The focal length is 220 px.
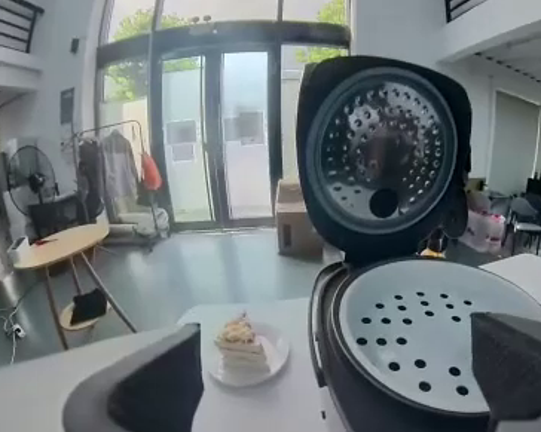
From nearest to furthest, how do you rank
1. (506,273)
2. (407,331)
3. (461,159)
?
(407,331) → (461,159) → (506,273)

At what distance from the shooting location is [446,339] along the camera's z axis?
17.7cm

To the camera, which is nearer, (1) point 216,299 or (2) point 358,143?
(2) point 358,143

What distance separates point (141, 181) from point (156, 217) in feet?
1.60

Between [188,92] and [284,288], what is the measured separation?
263.7 centimetres

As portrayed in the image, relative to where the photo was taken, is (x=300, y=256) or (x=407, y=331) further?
(x=300, y=256)

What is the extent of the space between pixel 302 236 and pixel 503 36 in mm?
2908

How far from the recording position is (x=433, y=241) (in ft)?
1.20

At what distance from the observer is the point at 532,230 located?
165.8 centimetres

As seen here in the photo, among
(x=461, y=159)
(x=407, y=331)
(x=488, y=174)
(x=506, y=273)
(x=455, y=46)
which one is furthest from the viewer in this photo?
(x=488, y=174)

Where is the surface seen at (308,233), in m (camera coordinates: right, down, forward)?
(0.374, 0.183, 2.242)

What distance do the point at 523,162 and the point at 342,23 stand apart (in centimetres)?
389.6

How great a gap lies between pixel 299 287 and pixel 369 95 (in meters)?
1.77

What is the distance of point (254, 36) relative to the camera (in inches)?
96.94

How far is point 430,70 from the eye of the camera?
0.669ft

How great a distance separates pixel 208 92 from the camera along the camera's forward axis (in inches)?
107.19

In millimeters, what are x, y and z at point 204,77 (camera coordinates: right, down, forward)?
(-923, -1725, 2672)

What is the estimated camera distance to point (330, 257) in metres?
2.21

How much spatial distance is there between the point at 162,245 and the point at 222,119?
175.2cm

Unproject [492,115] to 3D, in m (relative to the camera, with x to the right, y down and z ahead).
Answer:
(3.202, -1.576, 2.086)

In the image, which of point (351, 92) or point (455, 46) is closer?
point (351, 92)

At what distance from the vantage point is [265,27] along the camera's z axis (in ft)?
7.92

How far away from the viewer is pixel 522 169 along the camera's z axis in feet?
7.50
